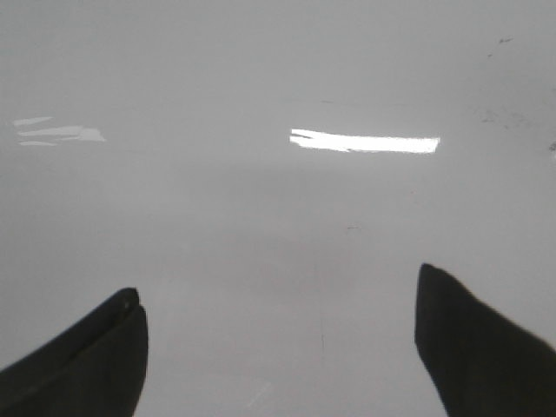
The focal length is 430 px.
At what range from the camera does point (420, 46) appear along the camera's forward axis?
1.079 ft

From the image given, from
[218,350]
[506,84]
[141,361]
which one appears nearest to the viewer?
[141,361]

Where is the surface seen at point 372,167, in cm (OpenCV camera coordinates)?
(7.6, -2.5, 33.7)

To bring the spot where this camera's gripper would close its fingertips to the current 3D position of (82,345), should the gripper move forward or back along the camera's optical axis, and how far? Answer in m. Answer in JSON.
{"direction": "back", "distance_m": 0.032}

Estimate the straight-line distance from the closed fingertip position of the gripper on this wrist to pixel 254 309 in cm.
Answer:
24.6

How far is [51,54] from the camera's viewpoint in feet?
1.192

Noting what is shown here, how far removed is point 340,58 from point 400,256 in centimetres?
16.2

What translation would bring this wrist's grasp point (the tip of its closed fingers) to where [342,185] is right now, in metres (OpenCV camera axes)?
(0.051, -0.042, 0.224)

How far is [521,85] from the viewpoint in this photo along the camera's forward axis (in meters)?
0.322

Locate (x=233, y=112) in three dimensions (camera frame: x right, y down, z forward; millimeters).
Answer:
(-34, -70, 348)

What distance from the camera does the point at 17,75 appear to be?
1.207ft

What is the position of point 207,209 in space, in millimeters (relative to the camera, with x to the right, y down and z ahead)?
(-56, 9, 354)

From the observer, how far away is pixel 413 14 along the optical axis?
0.328 m

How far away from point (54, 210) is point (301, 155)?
0.217m

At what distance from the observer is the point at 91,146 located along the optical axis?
1.193 feet

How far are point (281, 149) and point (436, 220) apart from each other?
133 millimetres

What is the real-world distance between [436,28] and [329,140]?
0.115 metres

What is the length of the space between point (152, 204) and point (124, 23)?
5.91 inches

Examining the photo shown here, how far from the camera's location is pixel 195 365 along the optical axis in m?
0.365

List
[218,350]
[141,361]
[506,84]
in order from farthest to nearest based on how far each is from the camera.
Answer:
[218,350] → [506,84] → [141,361]

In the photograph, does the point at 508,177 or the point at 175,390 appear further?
the point at 175,390

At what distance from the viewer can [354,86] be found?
33.6 cm

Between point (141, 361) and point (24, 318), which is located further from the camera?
point (24, 318)

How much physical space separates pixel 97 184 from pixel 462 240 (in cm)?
30.0

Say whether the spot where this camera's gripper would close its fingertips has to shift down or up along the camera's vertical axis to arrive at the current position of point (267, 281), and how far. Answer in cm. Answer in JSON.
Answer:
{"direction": "down", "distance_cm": 3.6}

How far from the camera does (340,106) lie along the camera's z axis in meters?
0.338

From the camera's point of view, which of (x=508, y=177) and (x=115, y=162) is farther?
(x=115, y=162)
